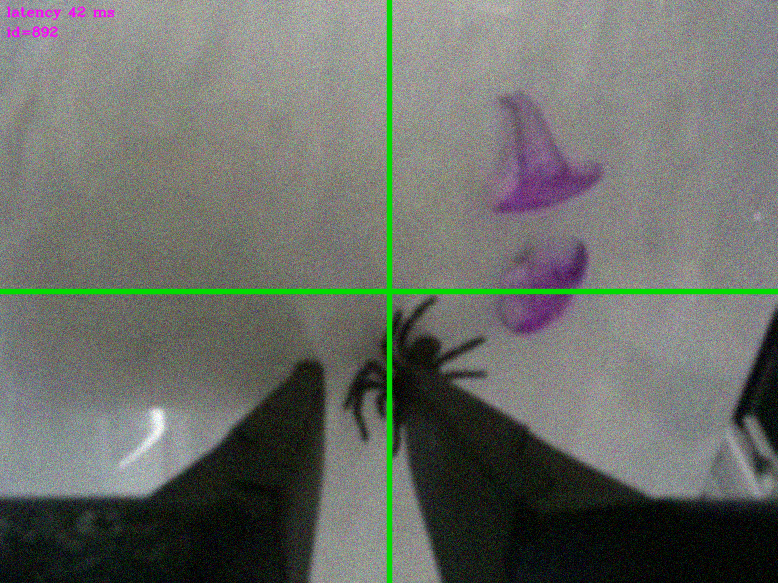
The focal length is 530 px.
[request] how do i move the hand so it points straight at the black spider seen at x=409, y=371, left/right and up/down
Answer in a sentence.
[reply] Shift 8 mm to the right and 7 mm up.
